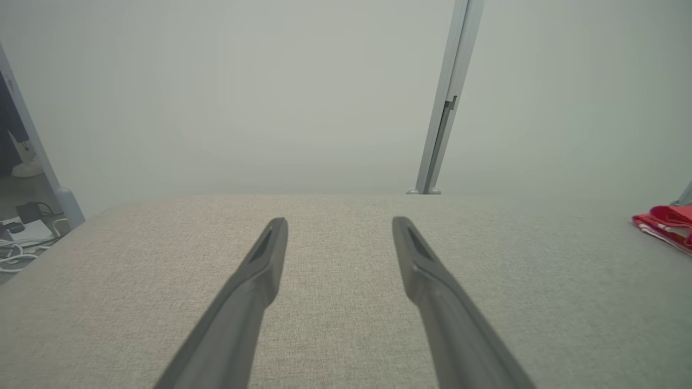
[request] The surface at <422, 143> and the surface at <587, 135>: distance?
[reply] 512 mm
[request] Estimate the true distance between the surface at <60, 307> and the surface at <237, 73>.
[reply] 534 mm
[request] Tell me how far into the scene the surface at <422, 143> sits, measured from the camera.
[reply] 723 mm
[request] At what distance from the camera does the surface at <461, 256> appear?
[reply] 309 mm
